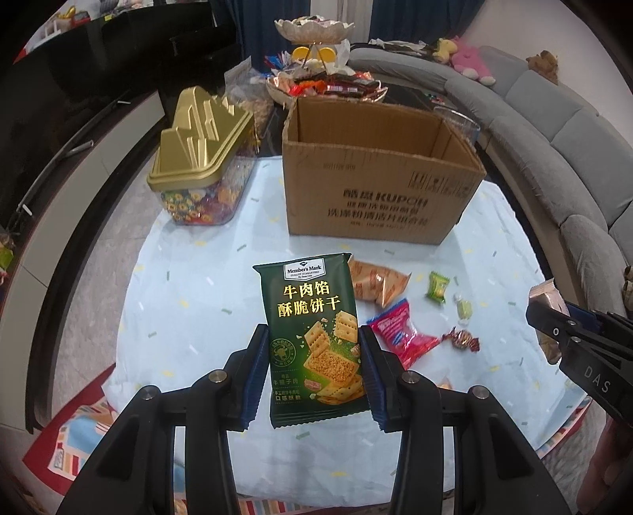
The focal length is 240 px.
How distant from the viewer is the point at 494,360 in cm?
24.4

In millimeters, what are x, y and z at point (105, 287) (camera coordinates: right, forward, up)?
(-865, 735, -77)

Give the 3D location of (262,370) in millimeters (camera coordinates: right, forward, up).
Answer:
(-21, 95, -42)

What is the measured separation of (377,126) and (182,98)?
289 mm

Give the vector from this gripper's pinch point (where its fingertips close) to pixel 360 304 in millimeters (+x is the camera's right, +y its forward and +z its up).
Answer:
(57, 159, -8)

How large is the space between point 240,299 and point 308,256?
0.344ft

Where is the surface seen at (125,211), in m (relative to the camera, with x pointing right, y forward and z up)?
(-0.966, 0.948, 0.297)

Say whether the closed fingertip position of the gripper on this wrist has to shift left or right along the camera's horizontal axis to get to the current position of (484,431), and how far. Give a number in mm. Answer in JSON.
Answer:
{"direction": "right", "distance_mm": 49}

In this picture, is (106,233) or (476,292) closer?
(476,292)

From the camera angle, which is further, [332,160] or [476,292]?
[476,292]

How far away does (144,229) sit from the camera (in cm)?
87.9

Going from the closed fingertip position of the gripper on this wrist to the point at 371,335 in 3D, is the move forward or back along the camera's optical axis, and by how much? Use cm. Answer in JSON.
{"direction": "back", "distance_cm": 2.7}

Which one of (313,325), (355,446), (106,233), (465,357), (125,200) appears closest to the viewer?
(313,325)

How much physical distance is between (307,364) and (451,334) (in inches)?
9.15

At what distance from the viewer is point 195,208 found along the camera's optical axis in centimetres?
32.0

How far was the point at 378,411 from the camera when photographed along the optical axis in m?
0.07

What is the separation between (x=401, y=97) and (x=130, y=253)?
124.5cm

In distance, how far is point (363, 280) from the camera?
0.27 meters

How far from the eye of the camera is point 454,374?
24.1cm

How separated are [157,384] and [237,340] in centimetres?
12.2

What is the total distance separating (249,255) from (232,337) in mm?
114

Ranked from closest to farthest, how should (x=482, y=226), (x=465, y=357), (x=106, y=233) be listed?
(x=465, y=357), (x=482, y=226), (x=106, y=233)

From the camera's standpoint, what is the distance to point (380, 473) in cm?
18.5

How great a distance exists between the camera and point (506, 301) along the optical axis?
0.29 metres

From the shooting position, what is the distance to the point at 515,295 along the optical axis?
293mm

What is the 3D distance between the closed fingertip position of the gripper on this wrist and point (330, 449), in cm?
17.1
